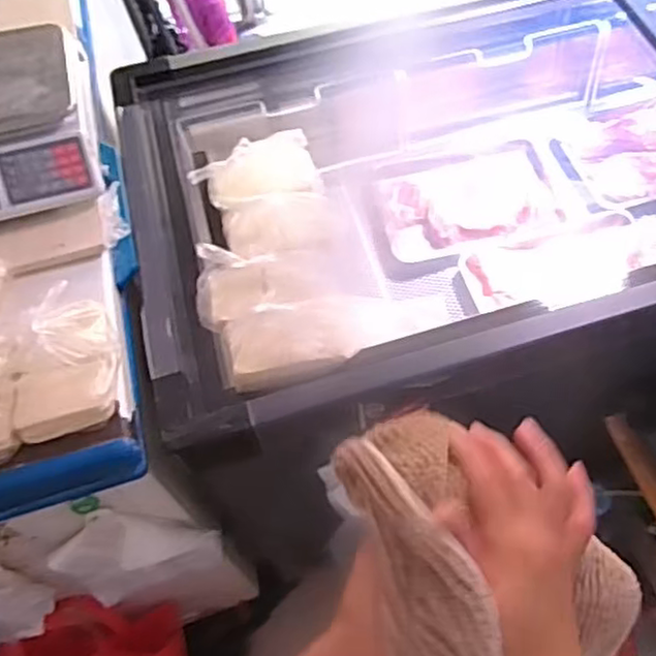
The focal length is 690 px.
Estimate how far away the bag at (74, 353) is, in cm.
85.3
